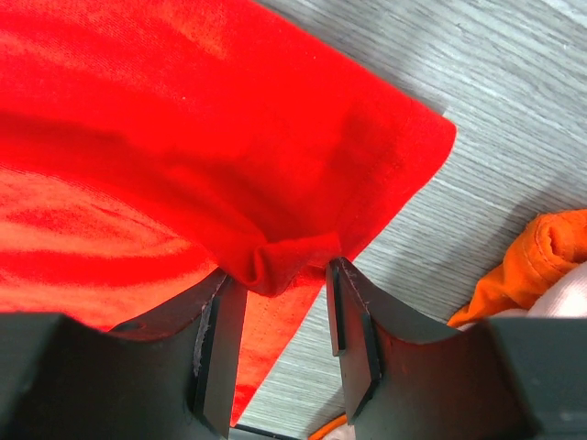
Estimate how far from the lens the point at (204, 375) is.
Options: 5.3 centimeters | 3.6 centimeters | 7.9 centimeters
7.9 centimeters
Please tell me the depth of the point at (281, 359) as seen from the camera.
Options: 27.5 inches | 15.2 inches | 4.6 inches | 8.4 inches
8.4 inches
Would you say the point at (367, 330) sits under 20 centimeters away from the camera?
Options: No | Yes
Yes
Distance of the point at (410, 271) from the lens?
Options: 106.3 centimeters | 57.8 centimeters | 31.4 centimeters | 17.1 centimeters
17.1 centimeters
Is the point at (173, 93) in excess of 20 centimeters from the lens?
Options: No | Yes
No
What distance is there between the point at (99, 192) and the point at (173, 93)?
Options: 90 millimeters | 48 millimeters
48 millimeters
